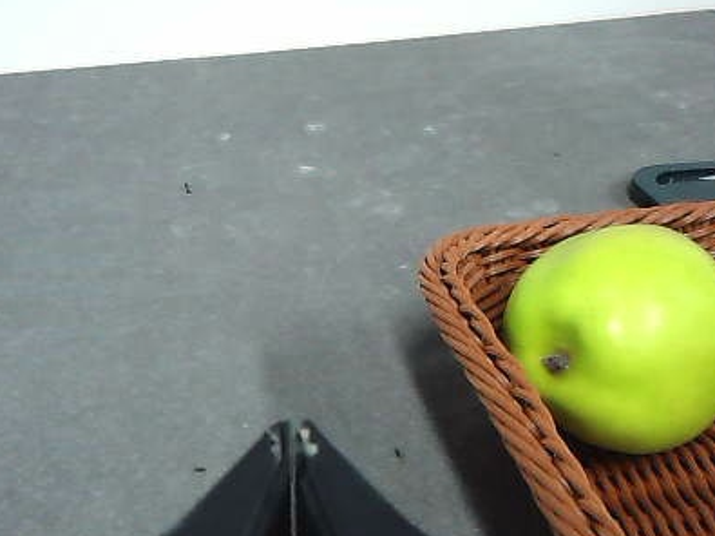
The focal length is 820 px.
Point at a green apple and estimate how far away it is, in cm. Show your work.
Location: (627, 332)
Opposite edges: (570, 237), (696, 433)
Size in the image = √((696 − 570)² + (433 − 237)²) = 233 px
Real size ≈ 7.2 cm
Distance from the camera = focal length × real size / size in the image = 820 × 7.2 / 233 = 25.3 cm
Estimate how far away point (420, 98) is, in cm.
62.6
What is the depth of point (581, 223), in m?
0.313
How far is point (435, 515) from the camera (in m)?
0.279
